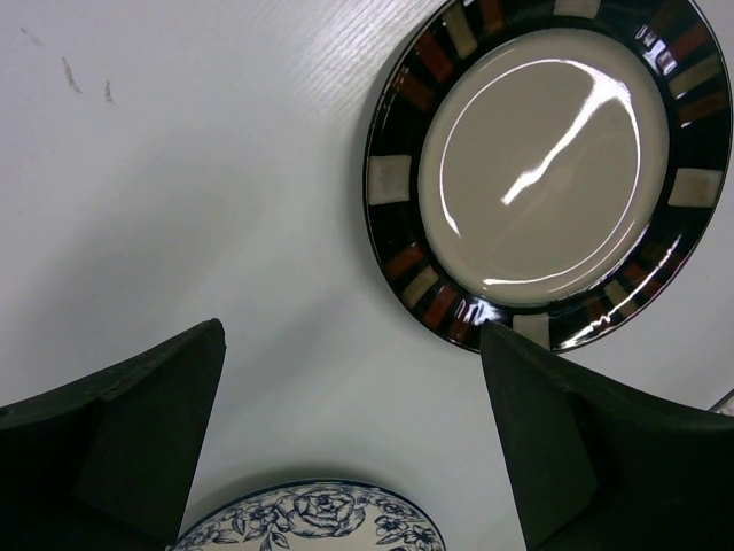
How far are you from the patterned plate near (x=666, y=37)? Measure from the fingertips. Answer in millimetres.

~240 millimeters

